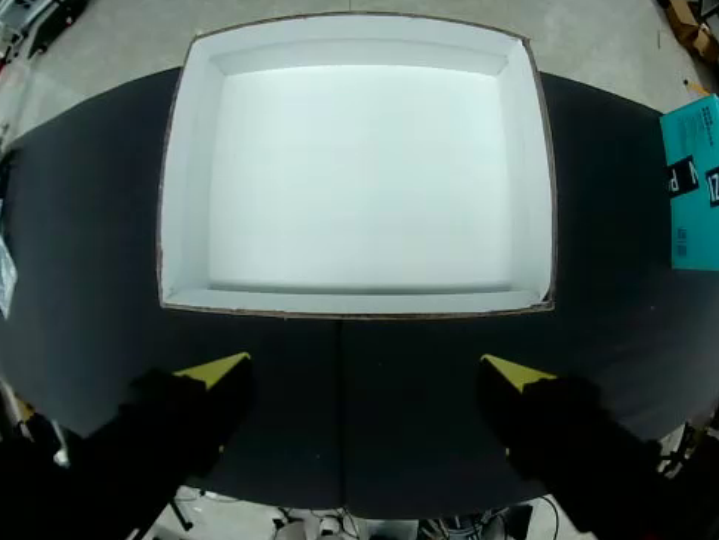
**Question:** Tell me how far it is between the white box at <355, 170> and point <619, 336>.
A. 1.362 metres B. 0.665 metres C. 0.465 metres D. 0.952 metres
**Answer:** C. 0.465 metres

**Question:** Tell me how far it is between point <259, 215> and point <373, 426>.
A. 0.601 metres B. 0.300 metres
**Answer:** B. 0.300 metres

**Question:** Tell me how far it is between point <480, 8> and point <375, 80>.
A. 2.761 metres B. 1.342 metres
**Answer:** B. 1.342 metres

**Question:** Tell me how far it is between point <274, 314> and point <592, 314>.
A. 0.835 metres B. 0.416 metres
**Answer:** B. 0.416 metres

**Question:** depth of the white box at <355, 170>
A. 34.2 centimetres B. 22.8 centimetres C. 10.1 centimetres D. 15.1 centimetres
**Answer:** A. 34.2 centimetres

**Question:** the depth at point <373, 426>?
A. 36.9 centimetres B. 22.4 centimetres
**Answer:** A. 36.9 centimetres

